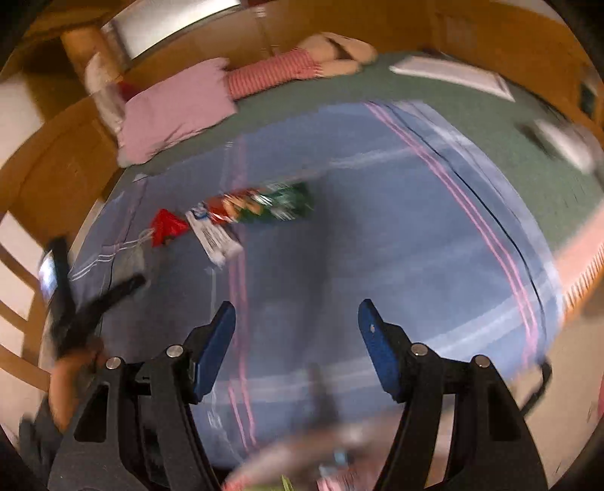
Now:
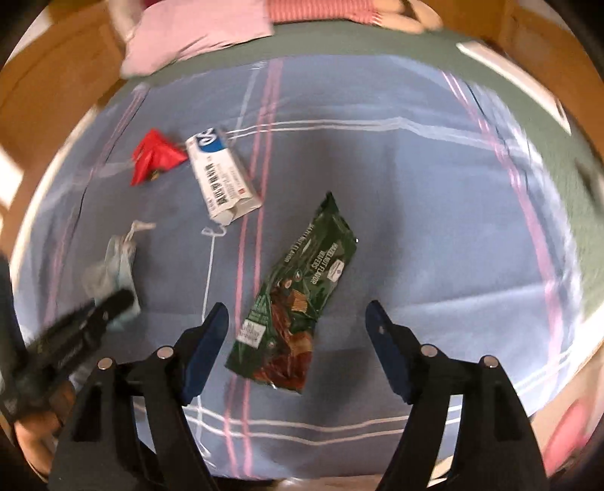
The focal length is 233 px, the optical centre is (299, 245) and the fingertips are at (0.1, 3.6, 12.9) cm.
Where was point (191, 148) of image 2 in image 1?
[190, 218]
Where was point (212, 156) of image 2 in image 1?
[204, 222]
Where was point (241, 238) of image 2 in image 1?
[234, 272]
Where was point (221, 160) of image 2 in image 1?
[211, 224]
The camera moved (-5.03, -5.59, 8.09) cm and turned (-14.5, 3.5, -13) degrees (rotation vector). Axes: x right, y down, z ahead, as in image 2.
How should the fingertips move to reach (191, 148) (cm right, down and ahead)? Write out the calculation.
Same point in image 1: (190, 218)
Lens distortion: too large to triangulate
Depth by eye ≈ 22.9 cm
Right of the camera ≈ -12.3 cm
Down from the camera ≈ -11.0 cm
From the fingertips = (right, down, depth) − fingertips = (-12.3, -11.0, 22.9) − (0.1, 3.6, 12.9) = (-12.4, -14.6, 10.0) cm
Would closing now pinch that exact spot? no
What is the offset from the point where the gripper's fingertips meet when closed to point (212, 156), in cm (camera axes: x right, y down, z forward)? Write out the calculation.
Same point in image 1: (204, 222)
Lens distortion: too large to triangulate
Depth by eye ≈ 21.6 cm
Right of the camera ≈ -9.0 cm
Down from the camera ≈ -9.1 cm
From the fingertips = (right, down, depth) − fingertips = (-9.0, -9.1, 21.6) − (0.1, 3.6, 12.9) = (-9.1, -12.7, 8.7) cm
Would closing now pinch that exact spot? no
